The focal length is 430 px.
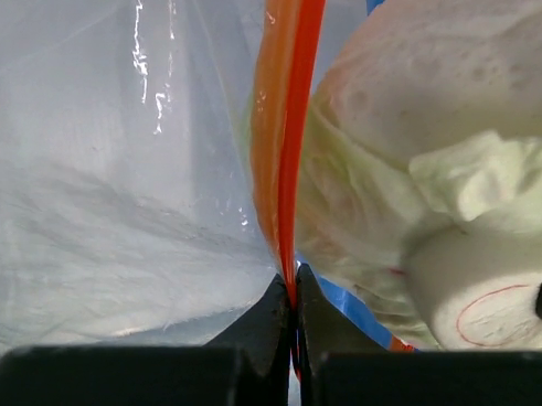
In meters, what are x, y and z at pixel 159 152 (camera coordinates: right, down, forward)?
(-0.079, -0.035, 0.308)

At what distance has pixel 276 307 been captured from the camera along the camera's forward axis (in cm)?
10.2

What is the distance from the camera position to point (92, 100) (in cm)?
27.6

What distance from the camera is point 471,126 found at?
0.093 meters

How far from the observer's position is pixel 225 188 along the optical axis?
13.54 inches

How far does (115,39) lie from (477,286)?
25.3 cm

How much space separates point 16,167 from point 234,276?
189 millimetres

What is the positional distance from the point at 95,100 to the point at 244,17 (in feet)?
0.369

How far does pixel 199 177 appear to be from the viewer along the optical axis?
330 millimetres

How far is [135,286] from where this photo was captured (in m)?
0.343

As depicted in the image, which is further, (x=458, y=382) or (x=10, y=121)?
(x=10, y=121)

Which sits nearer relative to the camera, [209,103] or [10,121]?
[10,121]

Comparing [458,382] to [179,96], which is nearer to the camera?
[458,382]

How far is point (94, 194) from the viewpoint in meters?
0.300

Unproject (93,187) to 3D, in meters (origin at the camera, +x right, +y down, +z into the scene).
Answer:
(-0.121, -0.011, 0.297)

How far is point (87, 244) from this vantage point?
0.312 m

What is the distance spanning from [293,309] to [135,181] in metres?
0.229
